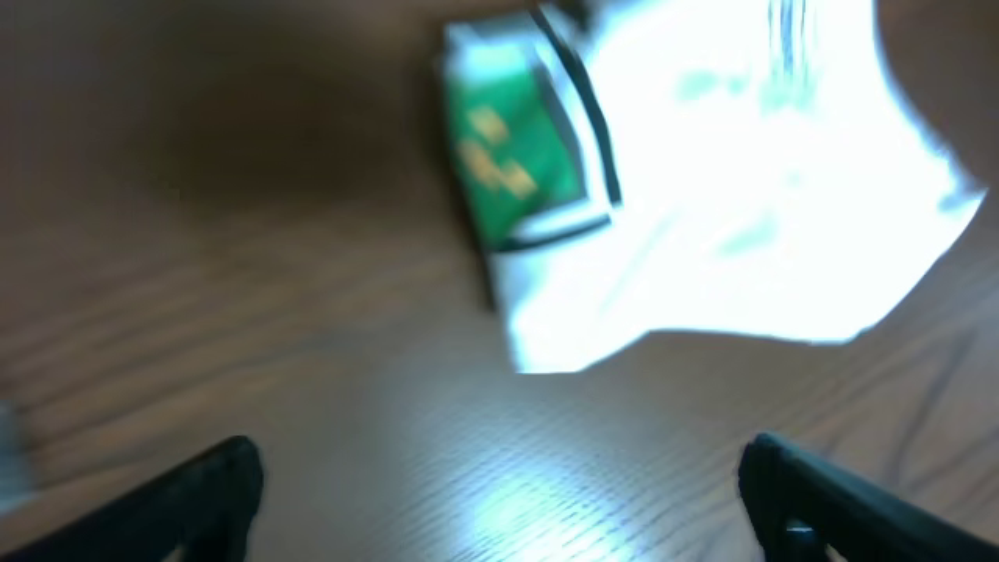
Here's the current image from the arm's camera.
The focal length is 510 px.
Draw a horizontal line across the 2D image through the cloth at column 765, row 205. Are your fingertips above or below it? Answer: below
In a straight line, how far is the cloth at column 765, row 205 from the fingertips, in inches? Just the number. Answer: 9.2
